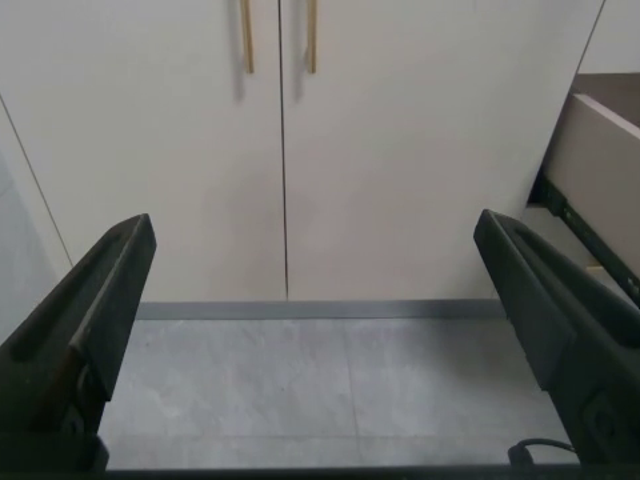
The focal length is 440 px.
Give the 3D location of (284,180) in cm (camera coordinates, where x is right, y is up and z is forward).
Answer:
(-6.0, 9.7, 71.5)

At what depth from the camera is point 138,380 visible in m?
0.864

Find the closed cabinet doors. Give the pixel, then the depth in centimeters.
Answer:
(274, 134), 66.2 centimeters

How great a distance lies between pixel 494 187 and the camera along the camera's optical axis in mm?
746

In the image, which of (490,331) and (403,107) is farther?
(490,331)

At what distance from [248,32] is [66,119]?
31.0 cm

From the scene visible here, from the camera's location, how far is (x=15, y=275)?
68.1 cm

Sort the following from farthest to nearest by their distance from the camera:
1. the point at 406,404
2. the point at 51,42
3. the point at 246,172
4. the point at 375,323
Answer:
the point at 375,323
the point at 406,404
the point at 246,172
the point at 51,42

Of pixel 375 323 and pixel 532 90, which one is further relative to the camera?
pixel 375 323

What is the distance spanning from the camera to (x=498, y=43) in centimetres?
60.1

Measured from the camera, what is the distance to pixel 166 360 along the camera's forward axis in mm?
907

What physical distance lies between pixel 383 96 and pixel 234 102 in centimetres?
21.5

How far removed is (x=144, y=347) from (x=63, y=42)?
0.629 metres

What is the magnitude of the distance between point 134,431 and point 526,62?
2.894 ft

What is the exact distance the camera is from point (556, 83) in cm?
64.2

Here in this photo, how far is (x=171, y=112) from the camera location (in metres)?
0.629

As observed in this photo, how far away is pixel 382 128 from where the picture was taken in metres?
0.667

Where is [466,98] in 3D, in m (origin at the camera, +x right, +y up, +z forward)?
(0.208, 0.204, 0.646)
